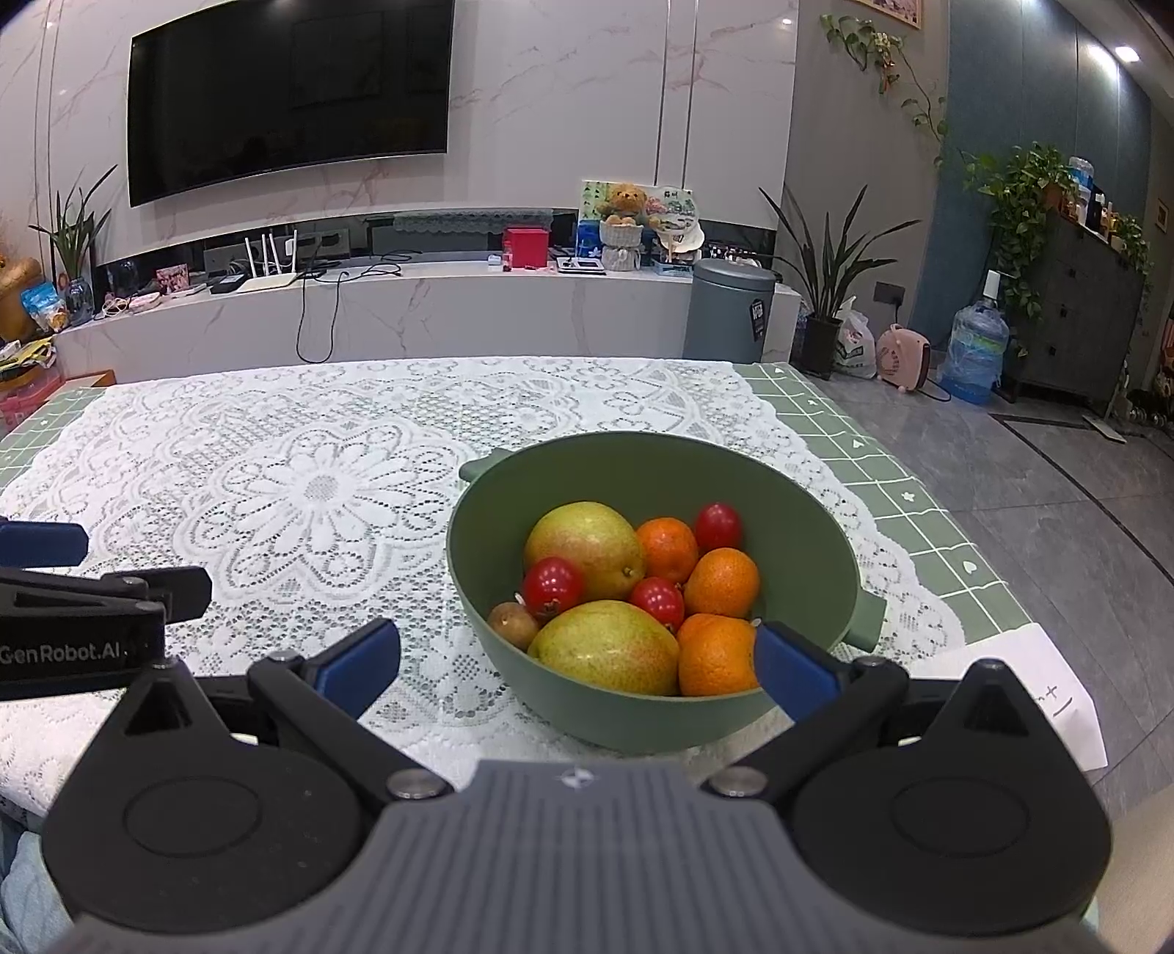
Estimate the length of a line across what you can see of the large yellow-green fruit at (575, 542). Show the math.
True span ≈ 6.4 cm
Opposite edges: (538, 521), (640, 579)
Apparent span = √((640 - 538)² + (579 - 521)²) = 117 px
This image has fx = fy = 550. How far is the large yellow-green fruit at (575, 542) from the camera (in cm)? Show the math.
Distance = focal length · true span / apparent span = 550 · 6.4 / 117 = 30.1 cm
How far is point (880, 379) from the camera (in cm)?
195.6
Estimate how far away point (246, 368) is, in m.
1.551
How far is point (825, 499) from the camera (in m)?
0.437
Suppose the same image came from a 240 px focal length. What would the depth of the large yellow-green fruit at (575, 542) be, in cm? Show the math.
Distance = focal length · true span / apparent span = 240 · 6.4 / 117 = 13.1 cm
